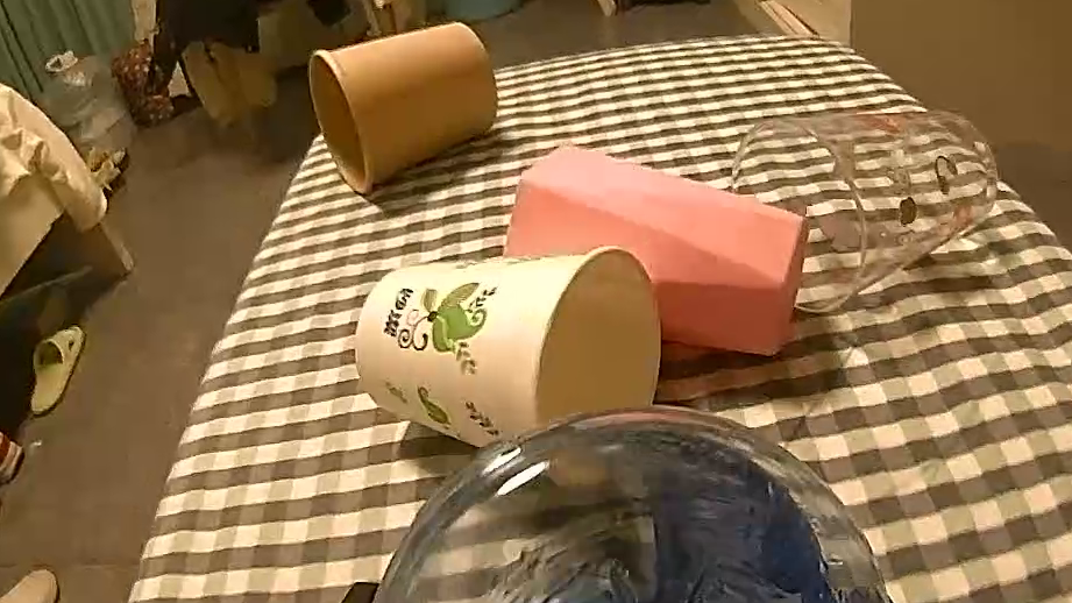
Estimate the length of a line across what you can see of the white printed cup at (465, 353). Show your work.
Actual size ≈ 9.5 cm
Edges: (357, 363), (661, 336)
Apparent size = √((661 − 357)² + (363 − 336)²) = 305 px
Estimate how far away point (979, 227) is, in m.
0.287
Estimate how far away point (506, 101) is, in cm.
44.0
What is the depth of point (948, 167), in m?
0.238
